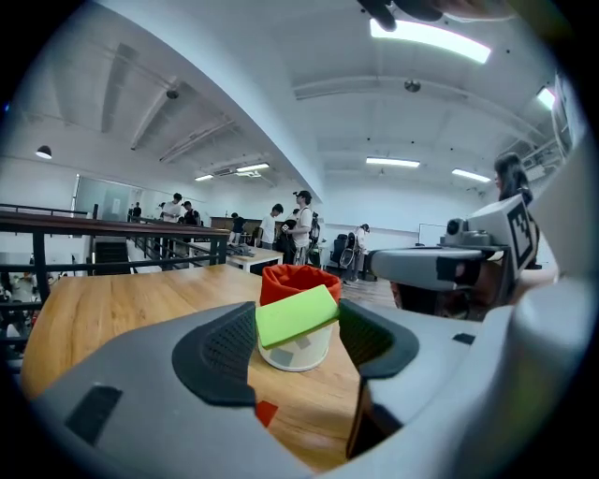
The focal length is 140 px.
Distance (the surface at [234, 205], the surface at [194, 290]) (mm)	5574
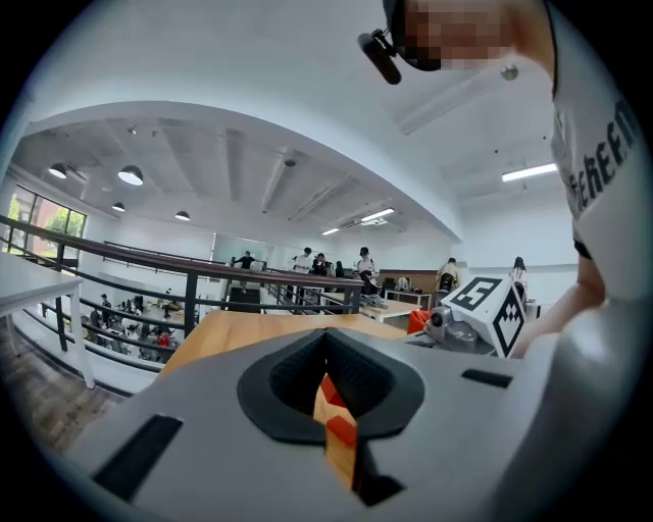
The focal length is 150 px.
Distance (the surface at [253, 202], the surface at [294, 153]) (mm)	3146
